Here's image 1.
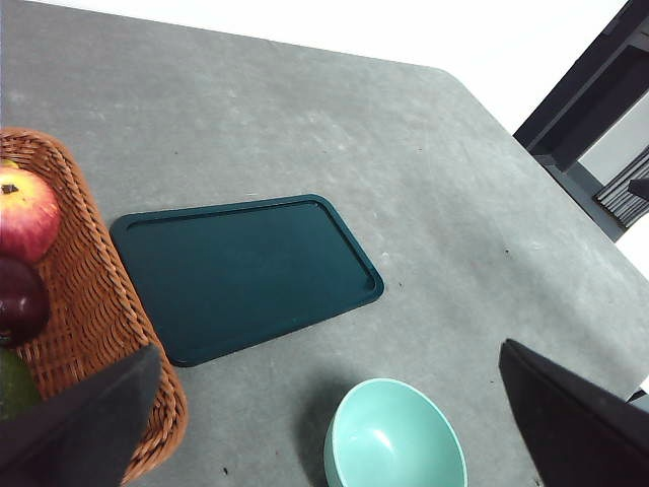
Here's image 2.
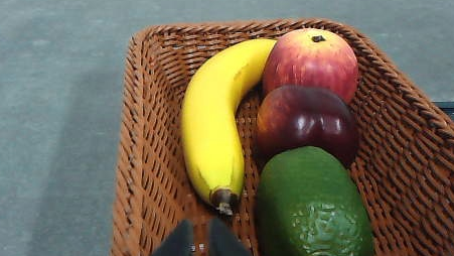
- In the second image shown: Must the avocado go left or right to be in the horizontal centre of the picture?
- left
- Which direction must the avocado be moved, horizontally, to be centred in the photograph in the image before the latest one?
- right
